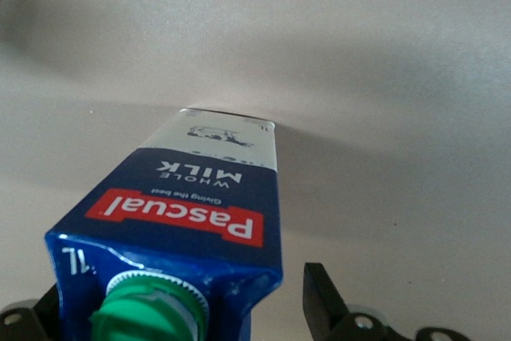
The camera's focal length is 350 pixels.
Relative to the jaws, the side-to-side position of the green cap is 8mm left.
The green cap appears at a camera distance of 91mm.
